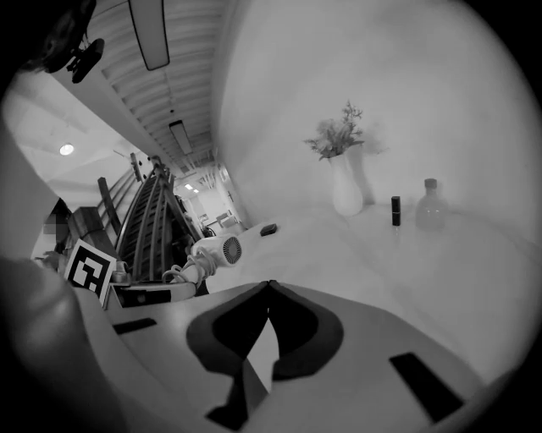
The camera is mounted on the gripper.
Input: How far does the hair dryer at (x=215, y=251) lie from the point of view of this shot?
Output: 9.3 inches
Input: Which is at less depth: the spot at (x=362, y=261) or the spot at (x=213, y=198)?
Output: The spot at (x=362, y=261)
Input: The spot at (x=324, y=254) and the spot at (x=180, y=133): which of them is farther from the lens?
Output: The spot at (x=180, y=133)
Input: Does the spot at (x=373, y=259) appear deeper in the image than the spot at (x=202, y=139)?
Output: No
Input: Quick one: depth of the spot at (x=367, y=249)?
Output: 9.2 inches
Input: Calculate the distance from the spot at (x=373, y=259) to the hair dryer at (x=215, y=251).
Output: 12.3 inches
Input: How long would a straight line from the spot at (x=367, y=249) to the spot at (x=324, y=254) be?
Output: 3.8 inches
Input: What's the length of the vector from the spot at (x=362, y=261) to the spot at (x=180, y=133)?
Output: 98.2 inches
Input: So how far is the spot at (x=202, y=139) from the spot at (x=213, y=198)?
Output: 73.2 inches
